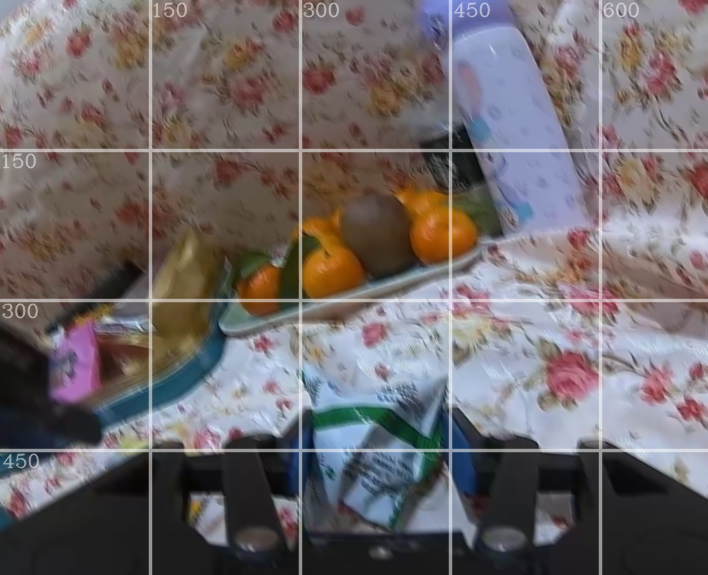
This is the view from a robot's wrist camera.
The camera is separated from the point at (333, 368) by twenty-two centimetres.
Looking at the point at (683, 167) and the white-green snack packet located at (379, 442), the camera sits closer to the white-green snack packet located at (379, 442).
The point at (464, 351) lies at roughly nineteen centimetres from the camera.
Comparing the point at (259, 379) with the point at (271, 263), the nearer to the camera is the point at (259, 379).
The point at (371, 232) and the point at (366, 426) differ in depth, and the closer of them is the point at (366, 426).
